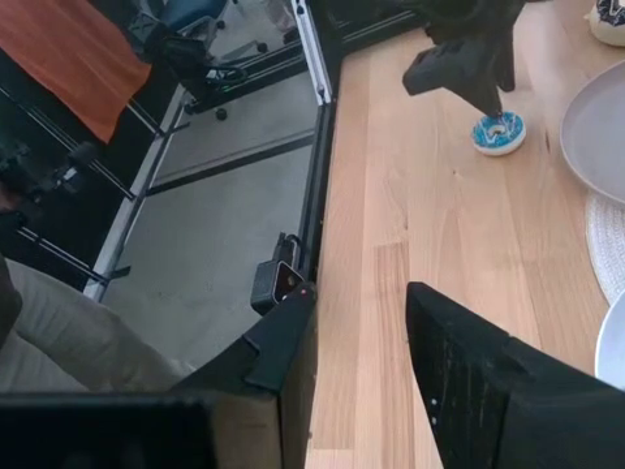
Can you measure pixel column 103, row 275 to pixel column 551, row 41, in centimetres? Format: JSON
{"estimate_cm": 221.8}

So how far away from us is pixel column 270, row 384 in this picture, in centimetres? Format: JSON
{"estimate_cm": 6.1}

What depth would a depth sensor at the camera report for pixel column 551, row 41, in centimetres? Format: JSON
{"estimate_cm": 46.1}

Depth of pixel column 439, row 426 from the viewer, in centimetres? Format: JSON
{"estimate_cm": 8.1}

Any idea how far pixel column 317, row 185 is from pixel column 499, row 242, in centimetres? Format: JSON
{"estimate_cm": 22.8}

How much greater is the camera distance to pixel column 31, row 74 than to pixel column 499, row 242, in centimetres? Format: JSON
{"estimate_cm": 180.0}

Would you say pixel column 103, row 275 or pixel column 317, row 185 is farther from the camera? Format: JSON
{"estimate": "pixel column 103, row 275"}

